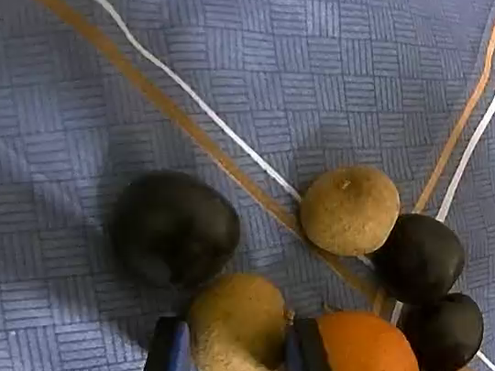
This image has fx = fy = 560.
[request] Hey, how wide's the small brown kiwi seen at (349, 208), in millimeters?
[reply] 26 mm
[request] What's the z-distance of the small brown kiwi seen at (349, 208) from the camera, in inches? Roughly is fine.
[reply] 5 in
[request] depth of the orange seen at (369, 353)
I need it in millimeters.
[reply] 126 mm
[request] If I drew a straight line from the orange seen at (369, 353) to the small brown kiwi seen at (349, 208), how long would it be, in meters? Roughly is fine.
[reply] 0.04 m
